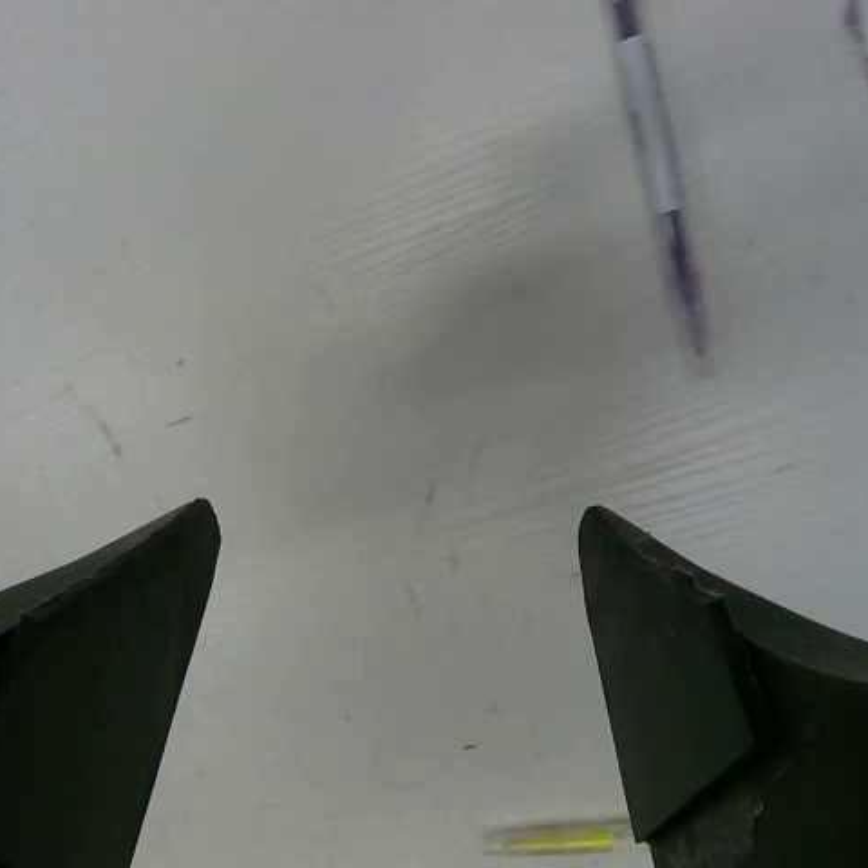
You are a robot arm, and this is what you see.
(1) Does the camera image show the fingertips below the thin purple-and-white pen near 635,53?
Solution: Yes.
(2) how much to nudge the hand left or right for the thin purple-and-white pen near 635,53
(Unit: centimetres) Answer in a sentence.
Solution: For the fingers to line up with the thin purple-and-white pen near 635,53, the hand should shift 6.6 cm to the right.
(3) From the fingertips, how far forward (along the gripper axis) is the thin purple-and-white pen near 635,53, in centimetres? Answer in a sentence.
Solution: The remaining forward travel before the fingers are even with the thin purple-and-white pen near 635,53 is 13.5 cm.
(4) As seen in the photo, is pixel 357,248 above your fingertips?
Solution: Yes.
